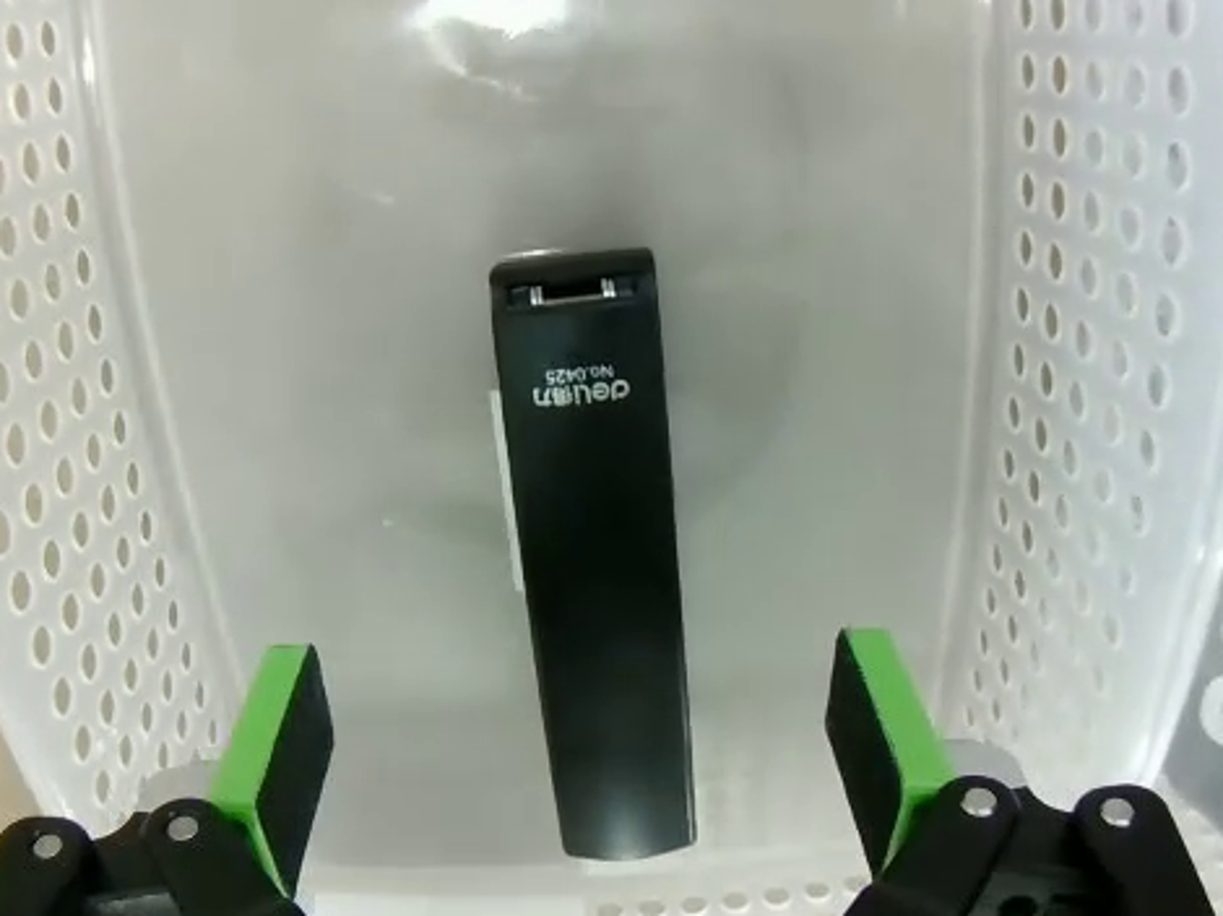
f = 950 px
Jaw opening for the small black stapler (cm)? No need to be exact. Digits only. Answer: 3
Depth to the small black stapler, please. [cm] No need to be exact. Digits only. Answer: 16
